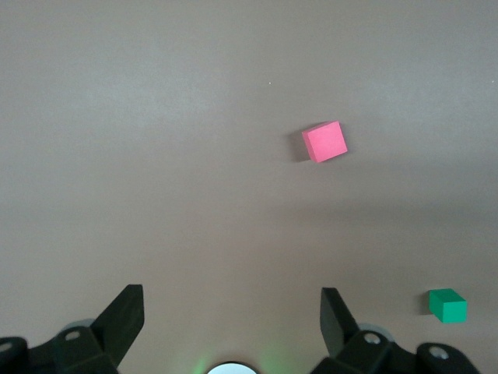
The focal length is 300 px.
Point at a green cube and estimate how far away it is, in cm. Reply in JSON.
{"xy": [447, 304], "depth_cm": 63.1}
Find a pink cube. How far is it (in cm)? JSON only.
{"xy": [324, 139], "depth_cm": 54.7}
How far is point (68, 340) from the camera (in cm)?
10.1
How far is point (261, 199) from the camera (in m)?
0.632
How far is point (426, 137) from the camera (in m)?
0.605
